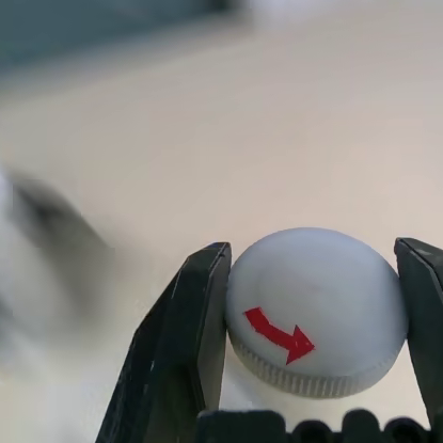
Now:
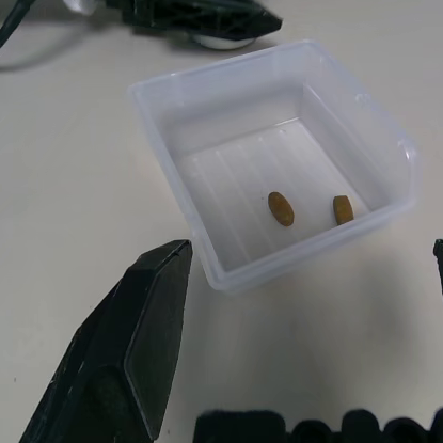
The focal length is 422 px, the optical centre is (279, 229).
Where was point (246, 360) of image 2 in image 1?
out of view
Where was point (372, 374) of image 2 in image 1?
out of view
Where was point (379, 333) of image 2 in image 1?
out of view
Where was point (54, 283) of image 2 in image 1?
out of view
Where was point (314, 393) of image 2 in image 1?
out of view
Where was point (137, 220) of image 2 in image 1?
out of view
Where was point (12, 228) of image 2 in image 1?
out of view
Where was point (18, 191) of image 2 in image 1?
out of view
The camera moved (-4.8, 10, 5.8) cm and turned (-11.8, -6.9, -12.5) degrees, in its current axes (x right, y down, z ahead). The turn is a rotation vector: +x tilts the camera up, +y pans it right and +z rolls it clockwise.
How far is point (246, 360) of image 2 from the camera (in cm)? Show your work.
Same point in image 1: out of view, so can't triangulate
Depth by eye ~ 17.3 cm
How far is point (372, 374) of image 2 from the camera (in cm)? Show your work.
Same point in image 1: out of view, so can't triangulate
Depth by eye ~ 17.0 cm
